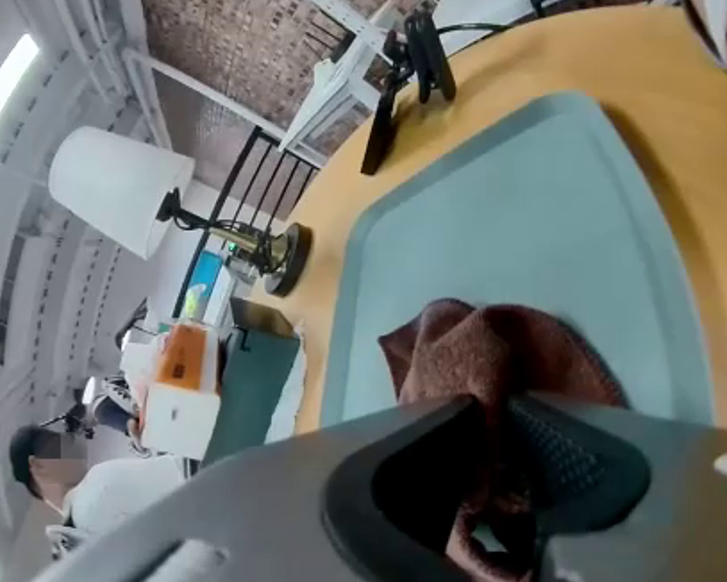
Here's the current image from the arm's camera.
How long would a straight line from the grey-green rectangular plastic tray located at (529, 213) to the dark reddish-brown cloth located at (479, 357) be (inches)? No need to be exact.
4
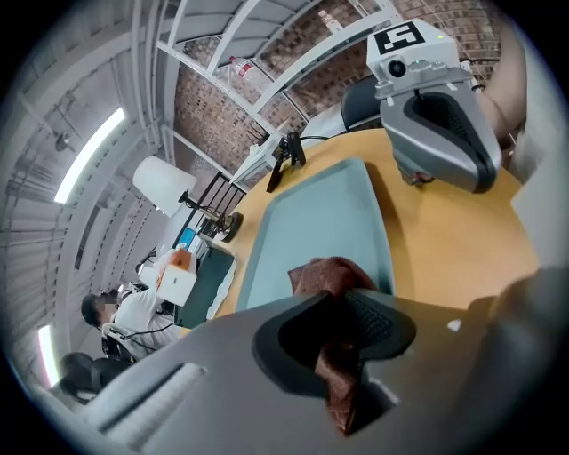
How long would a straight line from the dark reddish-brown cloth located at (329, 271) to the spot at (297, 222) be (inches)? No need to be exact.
6
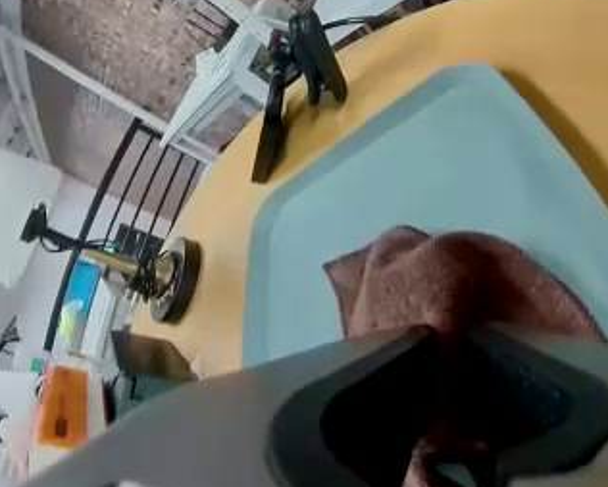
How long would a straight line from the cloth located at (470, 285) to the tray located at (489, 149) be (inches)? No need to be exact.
3
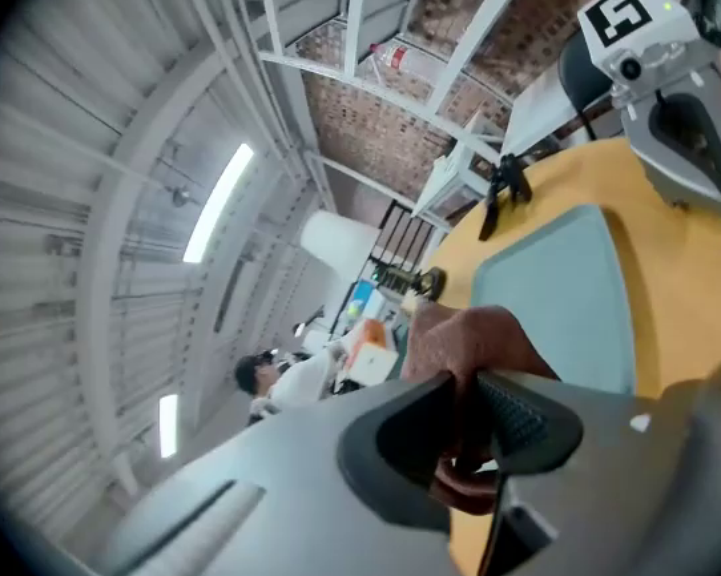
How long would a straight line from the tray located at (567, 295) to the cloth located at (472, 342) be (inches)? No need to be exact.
8
